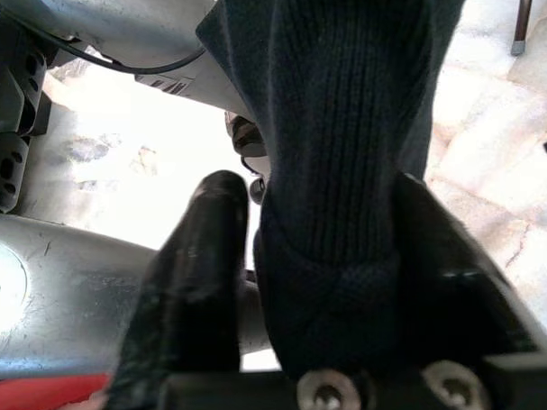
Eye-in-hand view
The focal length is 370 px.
Prompt: What distance is the point at (360, 170) from the camera at?
1: 6.0 cm 2: 13.1 cm
Response: 1

Prompt: Estimate the distance between the camera and the point at (128, 3).
1: 40.8 cm 2: 25.6 cm
Response: 2

Prompt: Would you say the point at (534, 69) or the point at (31, 37) is farther from the camera?
1: the point at (31, 37) 2: the point at (534, 69)
Response: 2

Prompt: In this picture, how far from the camera is the point at (118, 132)?
1: 159.8 cm 2: 109.1 cm 3: 50.8 cm 4: 74.4 cm
Response: 2

Prompt: Give the 3D distance separating the point at (31, 37) and the point at (360, 170).
1: 15.4 cm 2: 30.6 cm 3: 60.9 cm 4: 7.7 cm
Response: 2

